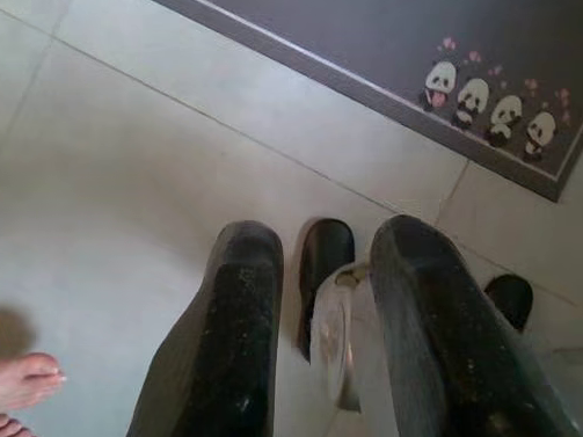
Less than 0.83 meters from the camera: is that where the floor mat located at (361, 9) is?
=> yep
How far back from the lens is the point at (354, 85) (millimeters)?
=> 583 millimeters
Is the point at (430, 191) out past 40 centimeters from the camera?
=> yep
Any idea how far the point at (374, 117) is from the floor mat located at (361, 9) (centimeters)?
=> 13.1 centimeters
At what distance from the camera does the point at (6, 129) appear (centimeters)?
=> 59.8 centimeters
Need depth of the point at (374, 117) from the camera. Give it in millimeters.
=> 587 millimeters
